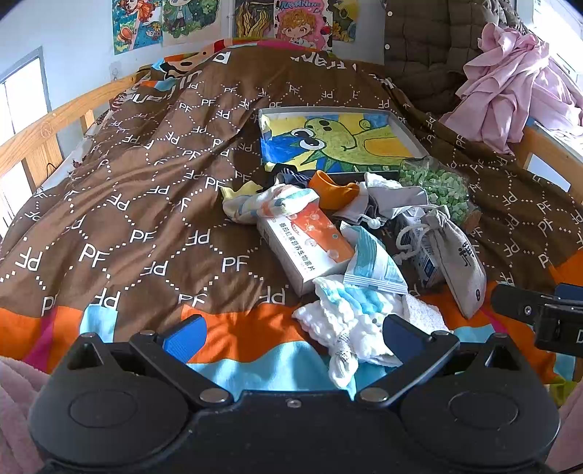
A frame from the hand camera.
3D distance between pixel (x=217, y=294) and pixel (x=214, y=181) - 8.3 inches
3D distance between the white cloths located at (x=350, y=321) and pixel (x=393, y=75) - 35.8 inches
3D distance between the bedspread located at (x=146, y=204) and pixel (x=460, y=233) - 17.5 inches
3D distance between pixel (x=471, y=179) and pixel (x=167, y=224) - 23.0 inches
